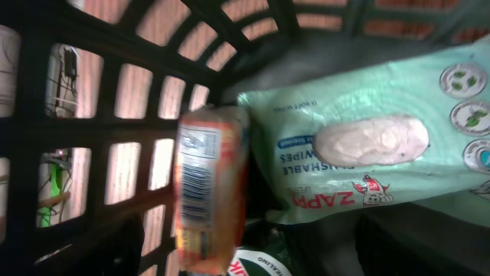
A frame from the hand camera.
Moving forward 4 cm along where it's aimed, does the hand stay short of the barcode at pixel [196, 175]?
no

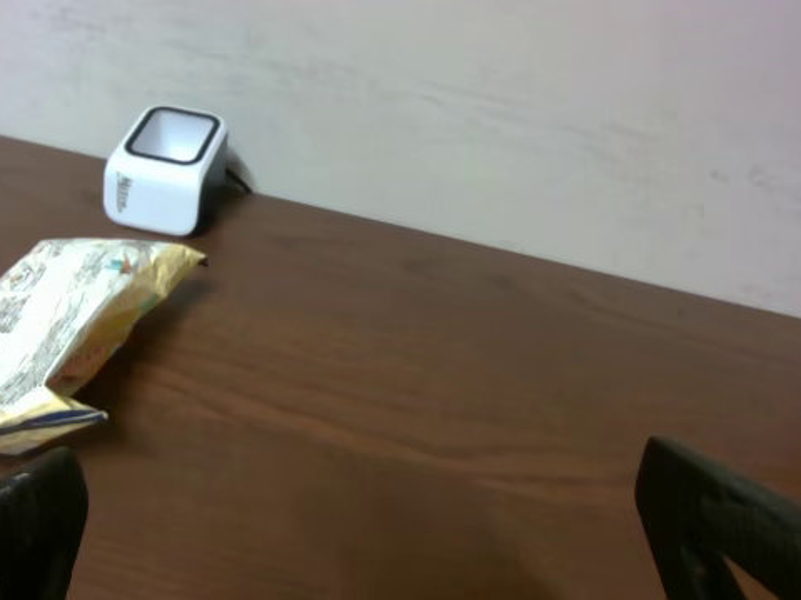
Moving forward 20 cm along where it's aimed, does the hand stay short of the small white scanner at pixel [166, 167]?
yes

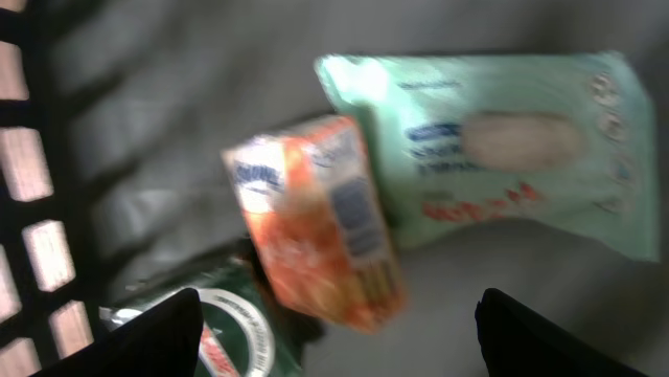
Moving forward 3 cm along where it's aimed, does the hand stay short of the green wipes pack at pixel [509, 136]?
yes

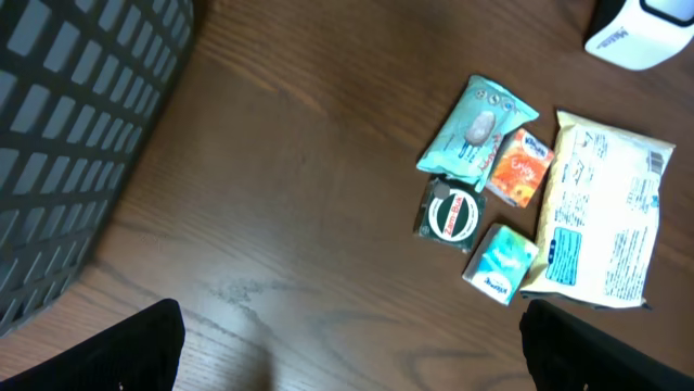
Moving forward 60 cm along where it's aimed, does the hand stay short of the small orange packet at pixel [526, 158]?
no

